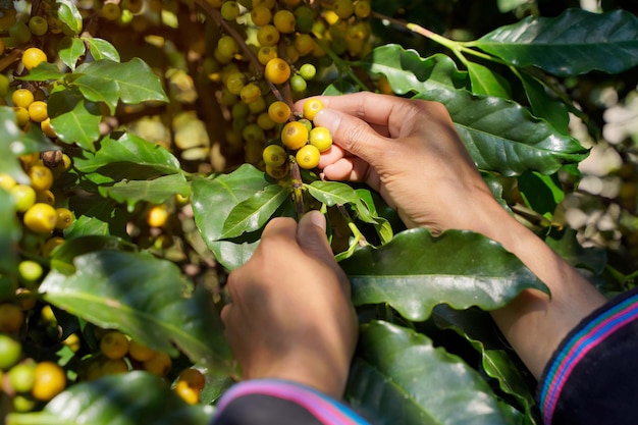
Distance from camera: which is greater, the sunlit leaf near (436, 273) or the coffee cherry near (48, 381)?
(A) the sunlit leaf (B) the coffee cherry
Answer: (A)
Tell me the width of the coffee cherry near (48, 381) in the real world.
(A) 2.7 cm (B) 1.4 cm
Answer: (B)
